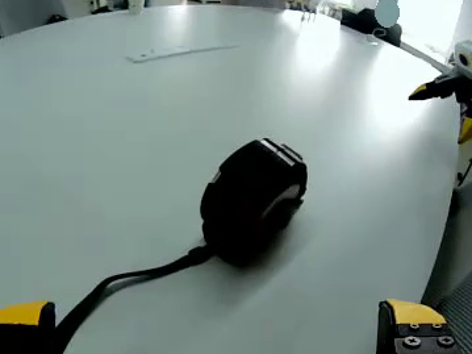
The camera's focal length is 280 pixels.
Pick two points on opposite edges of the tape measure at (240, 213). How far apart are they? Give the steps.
Physical size ~ 9.8 cm
Edges: (214, 252), (287, 146)
Size in the image = sqrt((287 - 214)**2 + (252 - 146)**2) = 129 px
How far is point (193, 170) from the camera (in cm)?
29.8
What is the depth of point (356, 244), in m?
0.256
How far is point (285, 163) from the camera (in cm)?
18.7
